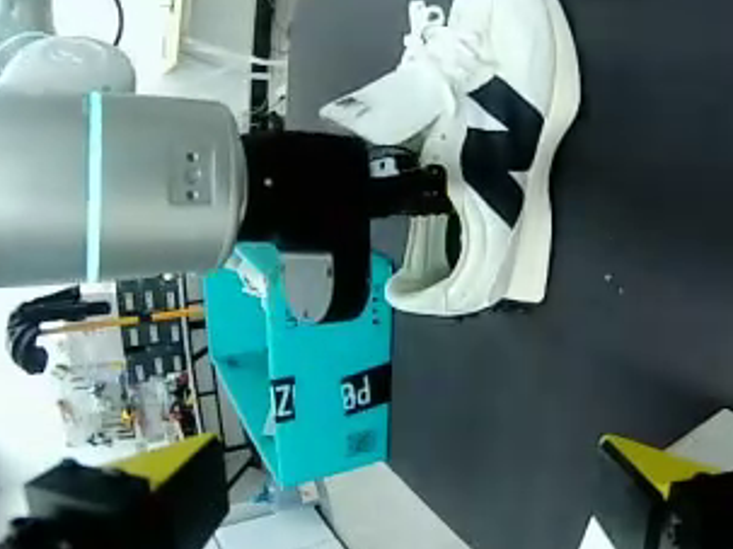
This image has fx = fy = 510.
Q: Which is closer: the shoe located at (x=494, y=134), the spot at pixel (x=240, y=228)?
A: the spot at pixel (x=240, y=228)
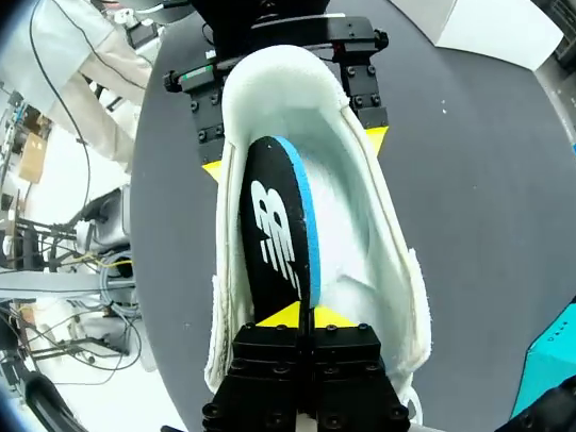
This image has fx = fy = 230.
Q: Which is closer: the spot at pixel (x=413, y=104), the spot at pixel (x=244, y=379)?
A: the spot at pixel (x=244, y=379)
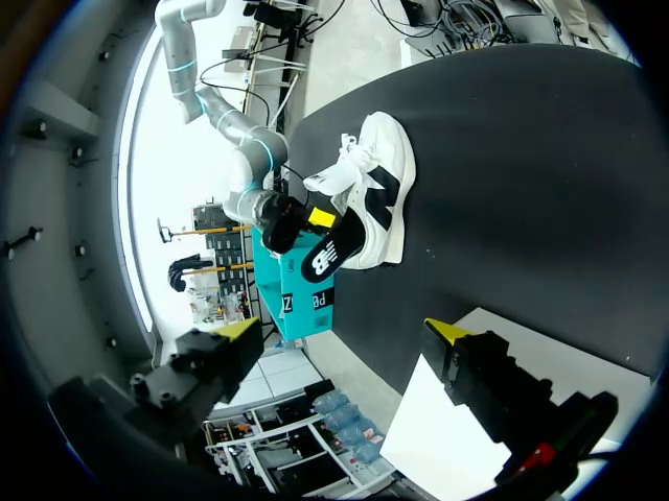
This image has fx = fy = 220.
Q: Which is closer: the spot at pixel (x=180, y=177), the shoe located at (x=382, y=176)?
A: the shoe located at (x=382, y=176)
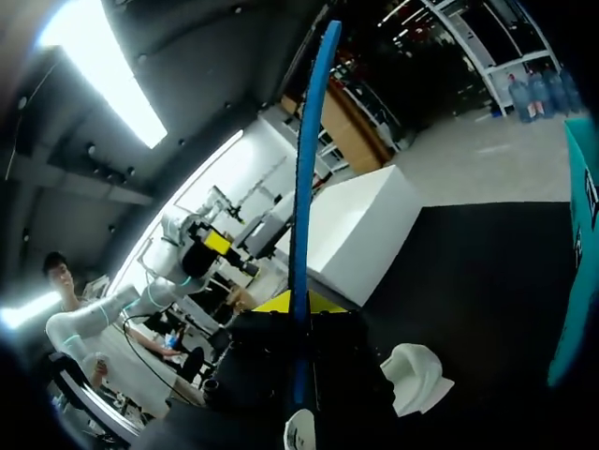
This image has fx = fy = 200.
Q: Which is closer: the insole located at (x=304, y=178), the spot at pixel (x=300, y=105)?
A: the insole located at (x=304, y=178)
